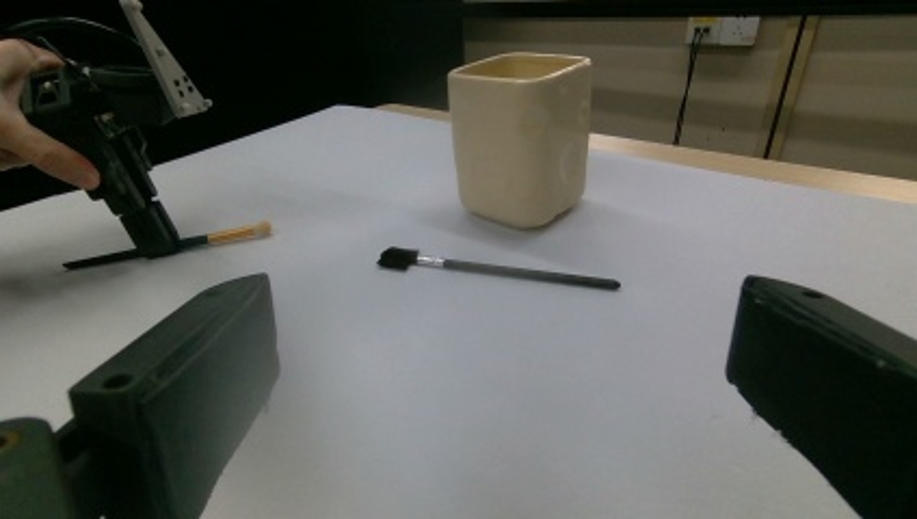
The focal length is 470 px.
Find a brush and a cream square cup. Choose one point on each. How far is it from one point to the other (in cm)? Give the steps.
Brush: pixel (396, 258), depth ~ 33.4 cm
Cream square cup: pixel (520, 91), depth ~ 29.1 cm
Difference across the image ~ 13.2 cm
Depth difference = 33.4 - 29.1 = 4.3 cm
Total distance = sqrt(difference across the image**2 + depth difference**2) = sqrt(13.2**2 + 4.3**2) = 13.9 cm
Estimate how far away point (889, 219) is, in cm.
32.1
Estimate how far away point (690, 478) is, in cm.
18.2
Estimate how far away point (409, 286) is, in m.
0.31
